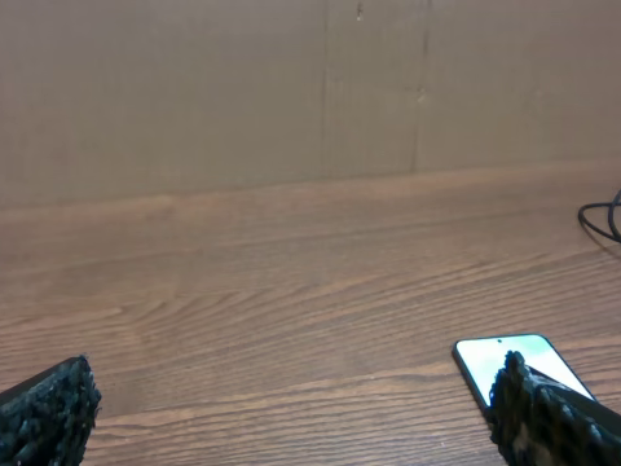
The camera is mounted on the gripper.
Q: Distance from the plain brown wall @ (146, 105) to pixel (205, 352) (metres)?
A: 0.365m.
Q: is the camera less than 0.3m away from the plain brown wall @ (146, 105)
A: Nope.
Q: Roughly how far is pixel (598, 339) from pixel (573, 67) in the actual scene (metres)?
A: 0.481m.
